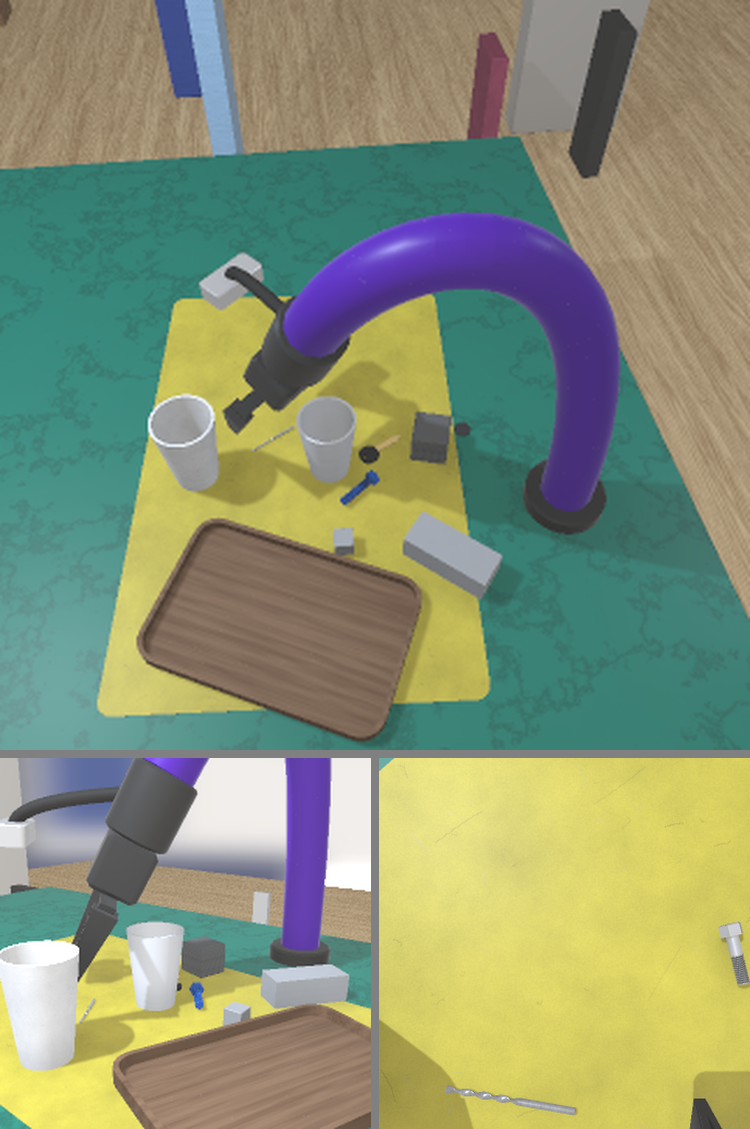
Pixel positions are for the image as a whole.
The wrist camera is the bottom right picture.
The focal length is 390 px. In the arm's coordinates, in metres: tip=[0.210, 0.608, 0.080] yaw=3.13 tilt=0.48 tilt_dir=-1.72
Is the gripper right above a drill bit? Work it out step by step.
Drill bit: pixel (514, 1101)
Where the gripper would land: (541, 1063)
Error right in the picture ≈ -0.012 m
Error up in the picture ≈ -0.016 m
Picture right, in the arm's axes = (cos(yaw), sin(yaw)) = (cos(3.13), sin(3.13)) = (-1.000, 0.012)
Picture up, in the arm's axes = (-sin(yaw), cos(yaw)) = (-0.012, -1.000)
Move = error right × picture right + error up × picture up = -0.012 × (-1.000, 0.012) + (-0.016) × (-0.012, -1.000) = (0.012, 0.016) m
Target = tip + move = (0.210, 0.608) + (0.012, 0.016) = (0.222, 0.624) m
Length of the move = √(0.012² + 0.016²) = 0.02000 m
Lined up (within 0.02 m)? 0.02000 ≥ 0.02, so no
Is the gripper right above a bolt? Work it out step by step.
Bolt: pixel (735, 949)
Where the gripper would land: (541, 1063)
Error right in the picture ≈ 0.087 m
Error up in the picture ≈ 0.052 m
Picture right, in the arm's axes = (cos(yaw), sin(yaw)) = (cos(3.13), sin(3.13)) = (-1.000, 0.012)
Picture up, in the arm's axes = (-sin(yaw), cos(yaw)) = (-0.012, -1.000)
Move = error right × picture right + error up × picture up = 0.087 × (-1.000, 0.012) + 0.052 × (-0.012, -1.000) = (-0.088, -0.051) m
Target = tip + move = (0.210, 0.608) + (-0.088, -0.051) = (0.122, 0.557) m
Length of the move = √((-0.088)² + (-0.051)²) = 0.102 m
Lined up (within 0.02 m)? 0.102 ≥ 0.02, so no
